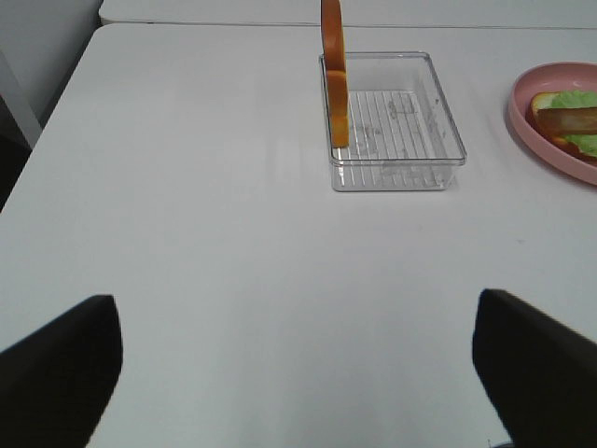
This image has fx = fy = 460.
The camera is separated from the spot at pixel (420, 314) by 388 mm.
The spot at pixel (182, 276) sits 409 mm from the camera.
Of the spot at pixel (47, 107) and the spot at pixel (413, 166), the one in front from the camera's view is the spot at pixel (413, 166).
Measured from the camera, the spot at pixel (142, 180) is 485 mm away.
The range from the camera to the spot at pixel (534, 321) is 98 mm.
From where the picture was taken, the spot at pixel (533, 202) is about 471 mm away.
